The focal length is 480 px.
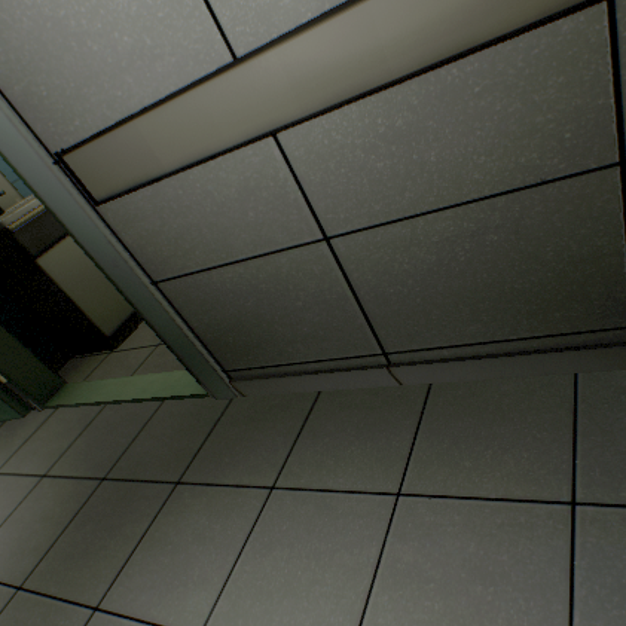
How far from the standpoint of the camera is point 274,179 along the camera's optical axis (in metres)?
1.46

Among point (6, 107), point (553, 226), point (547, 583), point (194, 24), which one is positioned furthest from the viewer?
point (6, 107)

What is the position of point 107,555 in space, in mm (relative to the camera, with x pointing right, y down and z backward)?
(-766, 924, -1810)

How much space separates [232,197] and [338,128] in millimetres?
431

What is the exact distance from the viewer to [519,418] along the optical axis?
4.57 ft

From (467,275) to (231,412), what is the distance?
50.5 inches

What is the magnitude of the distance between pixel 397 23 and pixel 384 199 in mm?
419

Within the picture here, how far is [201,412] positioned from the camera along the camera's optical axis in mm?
2312

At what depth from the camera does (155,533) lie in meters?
1.78

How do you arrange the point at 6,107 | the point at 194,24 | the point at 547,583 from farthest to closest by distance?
the point at 6,107 → the point at 194,24 → the point at 547,583

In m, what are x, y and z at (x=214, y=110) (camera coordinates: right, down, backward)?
(-0.24, -0.51, -1.35)

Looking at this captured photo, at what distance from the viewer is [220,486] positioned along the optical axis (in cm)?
181

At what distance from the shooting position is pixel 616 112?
3.29 ft

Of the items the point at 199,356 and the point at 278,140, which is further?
the point at 199,356

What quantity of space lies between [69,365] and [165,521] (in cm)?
227

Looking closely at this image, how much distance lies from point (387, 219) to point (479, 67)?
44 cm

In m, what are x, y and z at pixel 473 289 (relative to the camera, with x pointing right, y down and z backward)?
(0.49, -0.07, -1.41)

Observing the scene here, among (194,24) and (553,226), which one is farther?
(194,24)

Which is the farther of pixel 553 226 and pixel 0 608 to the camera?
pixel 0 608

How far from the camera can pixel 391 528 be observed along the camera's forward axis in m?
1.30

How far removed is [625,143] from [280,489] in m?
1.43

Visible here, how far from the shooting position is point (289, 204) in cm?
150

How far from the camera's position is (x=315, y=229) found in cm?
151
